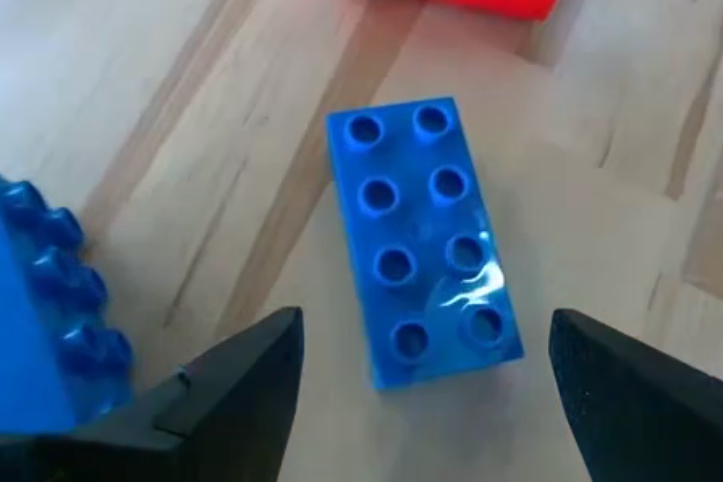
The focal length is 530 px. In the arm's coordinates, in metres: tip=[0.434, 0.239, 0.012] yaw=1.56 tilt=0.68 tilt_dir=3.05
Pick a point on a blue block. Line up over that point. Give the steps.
Blue block: at (422, 240)
Going straight down, the gripper lands at: (437, 335)
Offset right in the picture ≈ -0.002 m
Offset up in the picture ≈ 0.021 m
Picture right, in the arm's axes = (cos(yaw), sin(yaw)) = (cos(1.56), sin(1.56)) = (0.011, 1.000)
Picture up, in the arm's axes = (-sin(yaw), cos(yaw)) = (-1.000, 0.011)
Move = offset right · picture right + offset up · picture up = -0.002 · (0.011, 1.000) + 0.021 · (-1.000, 0.011) = (-0.021, -0.002) m
Goal = tip + move = (0.434, 0.239) + (-0.021, -0.002) = (0.413, 0.237) m
Distance to move = √((-0.021)² + (-0.002)²) = 0.021 m
Already lined up (within 0.02 m)? 0.021 ≥ 0.02, so no
